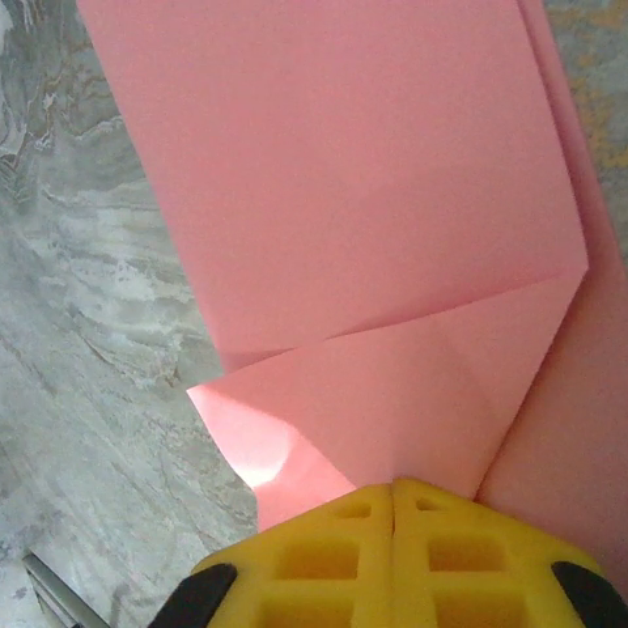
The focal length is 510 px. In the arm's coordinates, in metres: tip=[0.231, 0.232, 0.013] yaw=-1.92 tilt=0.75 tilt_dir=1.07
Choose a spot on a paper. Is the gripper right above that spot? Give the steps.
Paper: pixel (374, 206)
Spot straight below the gripper: (400, 503)
Offset right in the picture ~ -0.003 m
Offset up in the picture ~ 0.054 m
Picture right, in the arm's axes = (cos(yaw), sin(yaw)) = (cos(-1.92), sin(-1.92)) = (-0.342, -0.940)
Picture up, in the arm's axes = (-sin(yaw), cos(yaw)) = (0.940, -0.342)
Move = offset right * picture right + offset up * picture up = -0.003 * (-0.342, -0.940) + 0.054 * (0.940, -0.342) = (0.052, -0.016) m
New position = tip + move = (0.231, 0.232) + (0.052, -0.016) = (0.283, 0.216) m
Distance to move = sqrt(0.052**2 + (-0.016)**2) = 0.054 m
Lined up (within 0.02 m)? 0.054 >= 0.02, so no
